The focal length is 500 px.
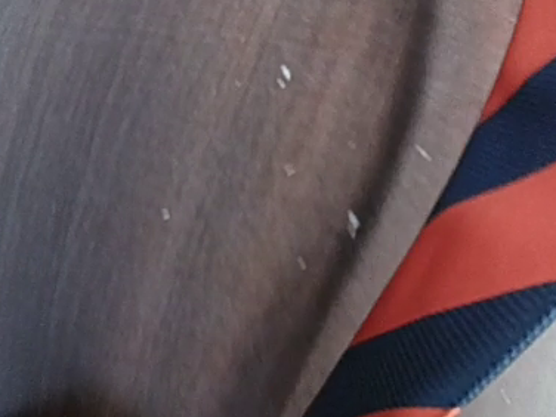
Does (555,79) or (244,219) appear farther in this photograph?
(244,219)

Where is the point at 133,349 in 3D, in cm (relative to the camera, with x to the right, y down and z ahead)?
(-4.6, 4.4, 14.9)

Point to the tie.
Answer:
(537, 218)

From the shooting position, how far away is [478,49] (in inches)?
5.13

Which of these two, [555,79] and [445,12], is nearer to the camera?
[555,79]

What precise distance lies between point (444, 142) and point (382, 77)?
2.6cm

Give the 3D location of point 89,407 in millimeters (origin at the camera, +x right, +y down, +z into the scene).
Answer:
(-65, 66, 152)

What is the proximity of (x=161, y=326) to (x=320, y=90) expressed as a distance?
85mm

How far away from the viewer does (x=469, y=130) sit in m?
0.129

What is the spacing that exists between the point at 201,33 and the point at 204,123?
30mm

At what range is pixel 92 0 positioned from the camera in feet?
0.534

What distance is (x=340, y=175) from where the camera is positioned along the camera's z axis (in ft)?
0.450

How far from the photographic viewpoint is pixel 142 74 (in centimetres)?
15.5

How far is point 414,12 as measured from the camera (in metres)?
0.135

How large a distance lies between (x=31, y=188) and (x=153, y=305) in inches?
2.49

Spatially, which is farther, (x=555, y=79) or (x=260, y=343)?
(x=260, y=343)

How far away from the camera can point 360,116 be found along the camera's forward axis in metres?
0.137

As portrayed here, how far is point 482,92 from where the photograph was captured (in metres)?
0.129
